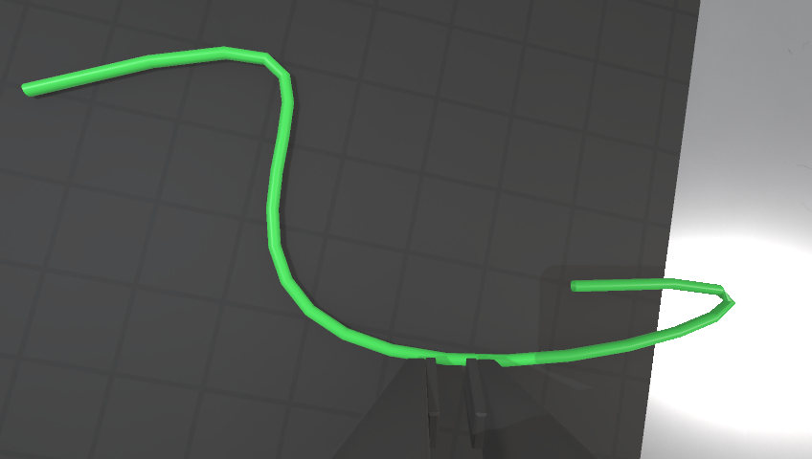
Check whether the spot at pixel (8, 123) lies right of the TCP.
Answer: no
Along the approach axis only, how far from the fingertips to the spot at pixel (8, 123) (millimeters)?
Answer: It's 25 mm.
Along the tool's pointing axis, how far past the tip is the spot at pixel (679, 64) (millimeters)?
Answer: That'd be 55 mm.
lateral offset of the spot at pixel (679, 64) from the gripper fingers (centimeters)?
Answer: 6.9 cm to the right or so.
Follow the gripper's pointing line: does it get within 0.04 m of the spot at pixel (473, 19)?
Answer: no
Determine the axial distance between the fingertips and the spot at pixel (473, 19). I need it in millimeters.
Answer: About 54 mm along the axis.
